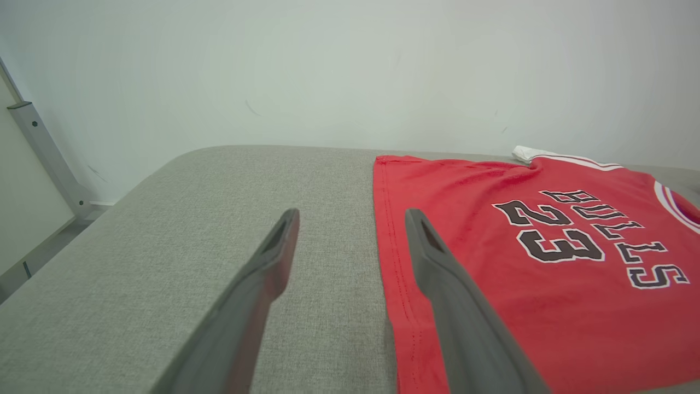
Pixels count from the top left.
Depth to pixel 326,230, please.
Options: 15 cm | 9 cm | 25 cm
25 cm
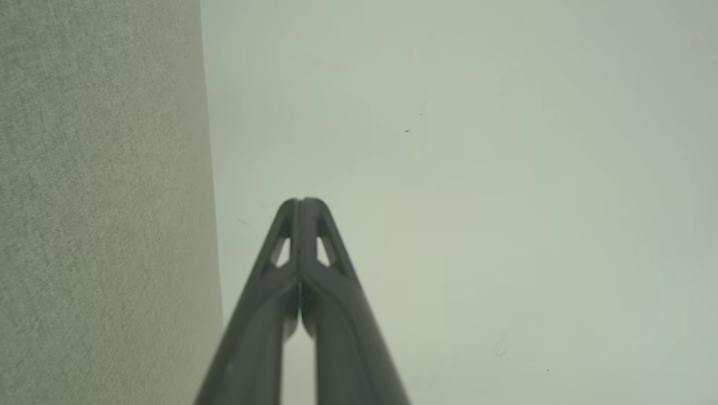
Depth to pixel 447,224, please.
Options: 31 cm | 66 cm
66 cm
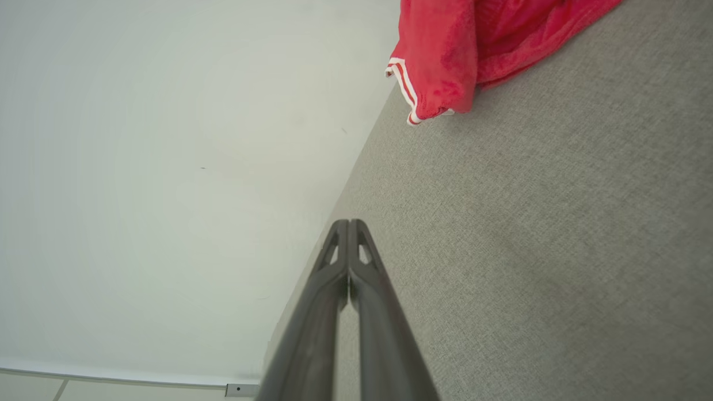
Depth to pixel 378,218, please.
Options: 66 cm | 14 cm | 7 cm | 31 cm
31 cm
